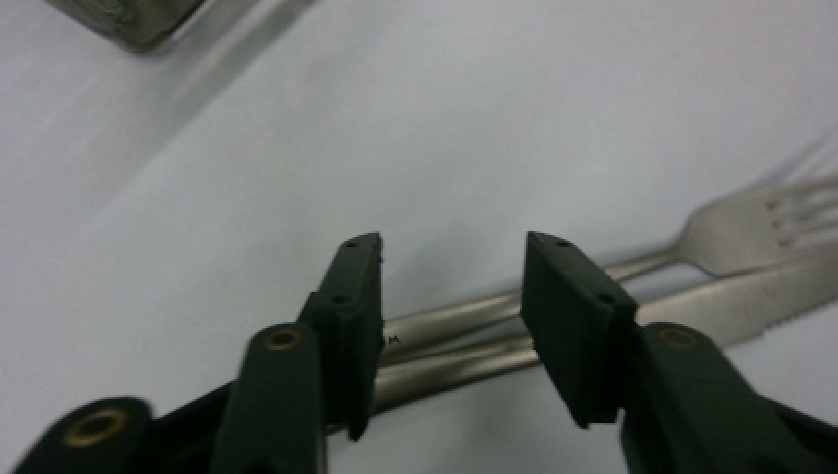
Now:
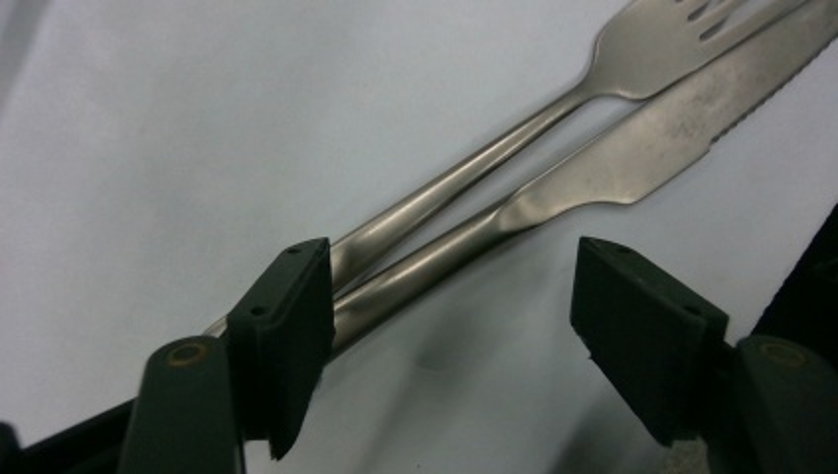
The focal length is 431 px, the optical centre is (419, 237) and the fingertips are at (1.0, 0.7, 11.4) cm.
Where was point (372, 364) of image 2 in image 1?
[414, 426]
